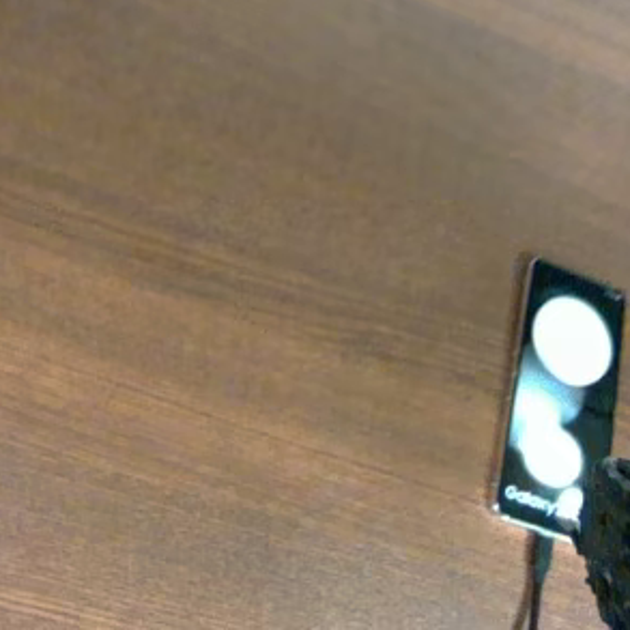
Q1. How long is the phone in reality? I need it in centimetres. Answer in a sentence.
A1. My estimate is 16.6 cm.

